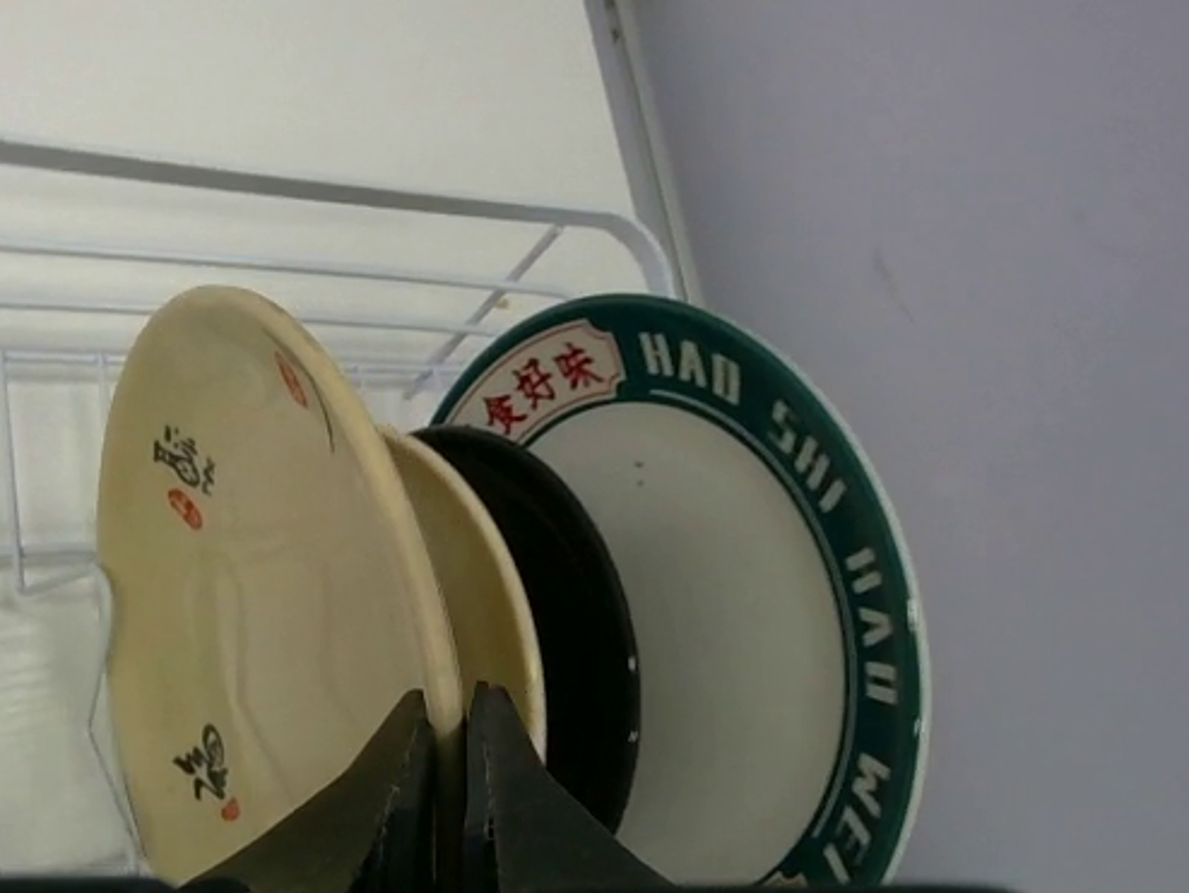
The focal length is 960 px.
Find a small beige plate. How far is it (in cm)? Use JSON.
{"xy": [494, 639], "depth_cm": 22.4}
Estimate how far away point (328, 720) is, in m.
0.181
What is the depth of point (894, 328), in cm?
41.8
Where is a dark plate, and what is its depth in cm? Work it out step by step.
Location: (552, 540)
Endpoints: (488, 434), (630, 792)
Size in the image = sqrt((630 - 488)^2 + (792 - 434)^2) = 385 px
Physical size ≈ 10.3 cm
Depth = focal length * physical size / size in the image = 960 * 10.3 / 385 = 25.7 cm
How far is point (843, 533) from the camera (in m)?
0.215
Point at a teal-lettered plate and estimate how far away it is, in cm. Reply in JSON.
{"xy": [735, 499], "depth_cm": 24.7}
